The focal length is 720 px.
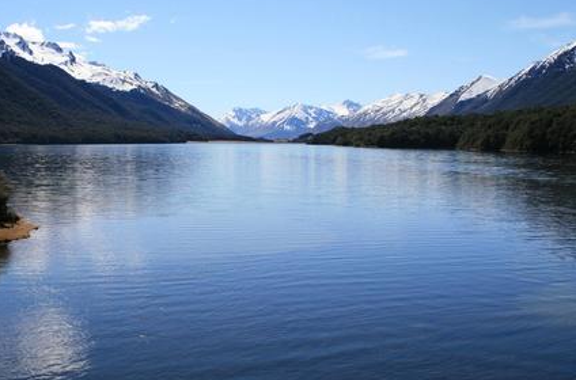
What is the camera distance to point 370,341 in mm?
25840

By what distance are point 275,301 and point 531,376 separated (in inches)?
483

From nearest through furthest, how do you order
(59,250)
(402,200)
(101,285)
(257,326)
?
(257,326), (101,285), (59,250), (402,200)

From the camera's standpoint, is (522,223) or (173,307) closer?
(173,307)

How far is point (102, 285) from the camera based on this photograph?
1368 inches

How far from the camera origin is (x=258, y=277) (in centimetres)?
3673

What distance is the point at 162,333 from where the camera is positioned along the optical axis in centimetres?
2648

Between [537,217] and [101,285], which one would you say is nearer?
[101,285]

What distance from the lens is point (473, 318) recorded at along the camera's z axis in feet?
96.0

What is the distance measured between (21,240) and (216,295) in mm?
21881

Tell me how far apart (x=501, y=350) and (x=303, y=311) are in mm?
8444

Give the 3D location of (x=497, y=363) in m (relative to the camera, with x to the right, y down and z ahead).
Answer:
(6.85, 5.66, 23.60)

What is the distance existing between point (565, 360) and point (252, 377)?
10580mm

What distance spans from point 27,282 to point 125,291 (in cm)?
566

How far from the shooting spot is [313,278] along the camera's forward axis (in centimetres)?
3679

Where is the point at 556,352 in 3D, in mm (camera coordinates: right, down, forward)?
(9214, 5581, 24873)

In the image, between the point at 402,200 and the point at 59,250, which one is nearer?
the point at 59,250

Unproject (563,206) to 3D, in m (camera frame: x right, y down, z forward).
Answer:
(26.81, 1.66, 70.68)

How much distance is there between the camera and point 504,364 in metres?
23.5

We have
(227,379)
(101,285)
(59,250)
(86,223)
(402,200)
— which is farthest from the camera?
(402,200)

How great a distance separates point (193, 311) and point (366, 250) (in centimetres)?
1840

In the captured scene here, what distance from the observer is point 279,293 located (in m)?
33.2

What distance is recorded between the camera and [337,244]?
157 feet
